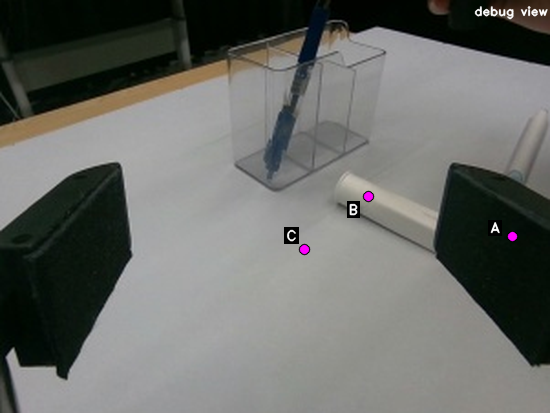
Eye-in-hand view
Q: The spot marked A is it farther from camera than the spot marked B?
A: No.
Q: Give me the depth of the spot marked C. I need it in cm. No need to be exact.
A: 28 centimeters.
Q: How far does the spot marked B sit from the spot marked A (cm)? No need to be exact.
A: 21 centimeters.
